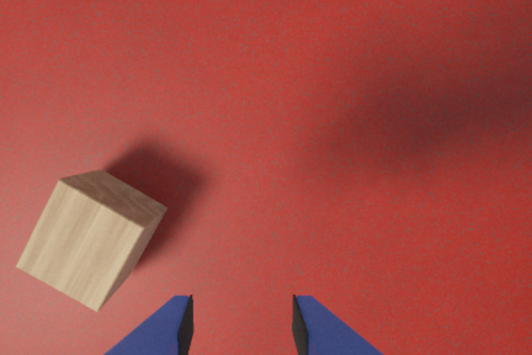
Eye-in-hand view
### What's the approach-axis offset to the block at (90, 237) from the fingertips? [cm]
~6.3 cm.

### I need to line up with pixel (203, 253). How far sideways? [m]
0.027 m to the left.

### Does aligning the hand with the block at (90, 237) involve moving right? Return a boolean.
False

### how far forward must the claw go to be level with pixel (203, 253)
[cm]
~12.5 cm.

